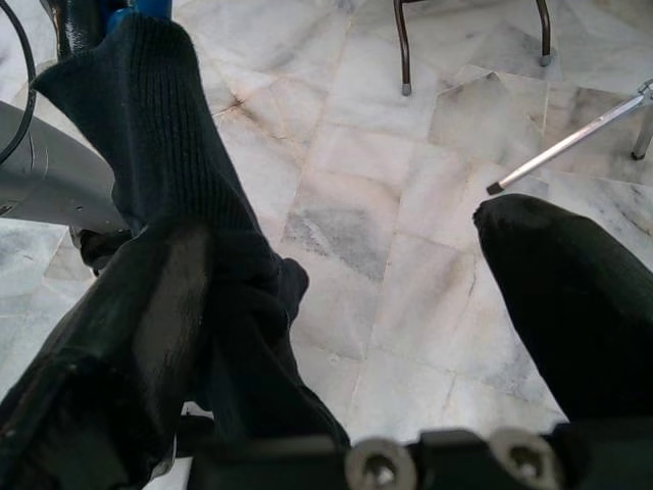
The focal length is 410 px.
Check if pixel (583, 121) is closer to camera than pixel (123, 87). Return a boolean. False
Pixel (141, 238) — depth? 7.3 cm.
Can you tell if pixel (235, 60) is more than 200 cm away from the camera? Return a boolean. False
What's the camera depth reading for pixel (273, 56)? 111.2 cm.
Need depth of pixel (544, 86) from the camera. 111.7 cm.
Quick one: depth of pixel (342, 305)? 86.8 cm.
How far apart, point to point, are pixel (141, 238) and pixel (123, 87)? 5.0 cm.
Report the point-to-point distance between pixel (235, 60) and pixel (342, 305). 71.8 cm.
